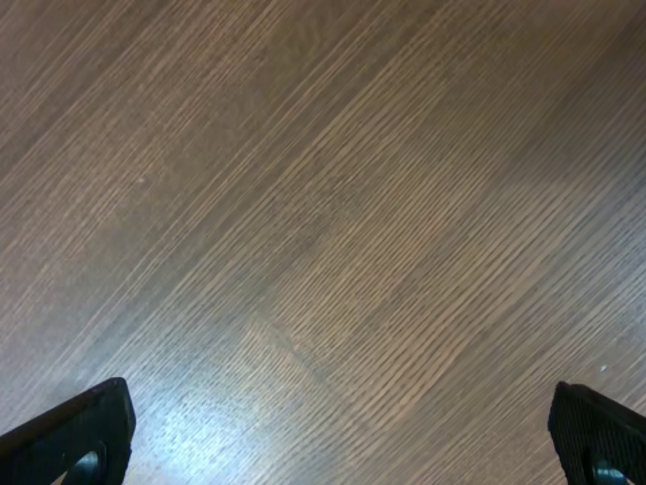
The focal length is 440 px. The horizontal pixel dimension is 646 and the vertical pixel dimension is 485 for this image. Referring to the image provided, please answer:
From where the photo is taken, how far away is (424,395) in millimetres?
239

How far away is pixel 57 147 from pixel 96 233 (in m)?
0.059

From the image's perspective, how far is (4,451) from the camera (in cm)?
6.4

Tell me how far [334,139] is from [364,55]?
0.166ft

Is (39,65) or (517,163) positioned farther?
(39,65)

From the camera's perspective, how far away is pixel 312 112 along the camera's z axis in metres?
0.252

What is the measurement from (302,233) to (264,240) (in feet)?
0.074

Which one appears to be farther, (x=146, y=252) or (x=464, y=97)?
(x=146, y=252)

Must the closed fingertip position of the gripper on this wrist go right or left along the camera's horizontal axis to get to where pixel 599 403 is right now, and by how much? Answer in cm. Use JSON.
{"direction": "right", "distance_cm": 4.5}

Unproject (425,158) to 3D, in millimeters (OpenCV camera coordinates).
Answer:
(58, -47, 241)

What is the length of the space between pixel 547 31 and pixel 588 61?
1.10 inches

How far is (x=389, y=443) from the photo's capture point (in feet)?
0.793

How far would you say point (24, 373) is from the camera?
0.280 metres

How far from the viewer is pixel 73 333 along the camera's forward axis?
27.5 cm

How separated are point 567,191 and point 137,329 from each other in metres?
0.258

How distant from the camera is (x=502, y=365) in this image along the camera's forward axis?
23.2cm

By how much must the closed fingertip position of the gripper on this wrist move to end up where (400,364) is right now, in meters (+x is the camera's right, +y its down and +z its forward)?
(0.037, 0.033, 0.147)

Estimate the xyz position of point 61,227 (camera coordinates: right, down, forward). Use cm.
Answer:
(-16.0, -0.9, 27.7)

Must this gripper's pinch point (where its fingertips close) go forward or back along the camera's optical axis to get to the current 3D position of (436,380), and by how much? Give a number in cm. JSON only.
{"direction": "forward", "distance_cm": 14.3}

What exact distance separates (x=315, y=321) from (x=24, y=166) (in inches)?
8.07

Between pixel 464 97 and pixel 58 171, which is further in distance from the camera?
pixel 58 171

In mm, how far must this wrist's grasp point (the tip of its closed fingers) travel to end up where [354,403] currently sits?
161

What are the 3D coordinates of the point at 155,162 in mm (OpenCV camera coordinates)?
(-100, -48, 267)

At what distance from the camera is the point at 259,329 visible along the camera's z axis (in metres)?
0.255

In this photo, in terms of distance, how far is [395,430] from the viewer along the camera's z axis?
24.1cm
